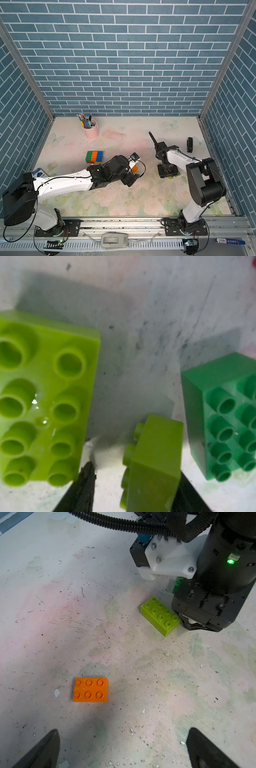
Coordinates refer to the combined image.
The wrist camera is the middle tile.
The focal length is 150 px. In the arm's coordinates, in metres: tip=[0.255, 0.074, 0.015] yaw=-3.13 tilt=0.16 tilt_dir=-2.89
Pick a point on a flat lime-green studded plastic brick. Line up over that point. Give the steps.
Flat lime-green studded plastic brick: pixel (40, 396)
Where the gripper would land: (125, 459)
Gap right in the image ≈ -0.032 m
Gap up in the image ≈ 0.058 m
Image right, in the arm's axes = (cos(yaw), sin(yaw)) = (cos(-3.13), sin(-3.13)) = (-1.000, -0.012)
Image up, in the arm's axes = (-sin(yaw), cos(yaw)) = (0.012, -1.000)
Move = gap right · image right + gap up · image up = -0.032 · (-1.000, -0.012) + 0.058 · (0.012, -1.000) = (0.033, -0.058) m
Goal = tip + move = (0.255, 0.074) + (0.033, -0.058) = (0.288, 0.016) m
Distance to move = √(0.033² + (-0.058)²) = 0.067 m
Lined up already (within 0.02 m)? 0.067 ≥ 0.02, so no
